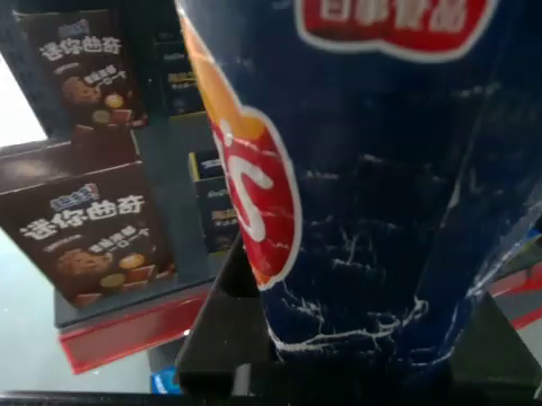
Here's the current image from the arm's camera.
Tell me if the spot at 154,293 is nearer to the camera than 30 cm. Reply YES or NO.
NO

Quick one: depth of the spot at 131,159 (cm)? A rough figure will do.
Approximately 26 cm.

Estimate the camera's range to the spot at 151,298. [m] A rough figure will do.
Approximately 0.36 m.

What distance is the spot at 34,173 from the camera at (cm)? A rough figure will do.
The camera is 25 cm from the spot at 34,173.

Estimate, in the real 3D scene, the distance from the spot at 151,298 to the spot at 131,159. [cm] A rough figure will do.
~15 cm

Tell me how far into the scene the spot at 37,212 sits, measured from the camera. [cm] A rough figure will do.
I'd say 26 cm.

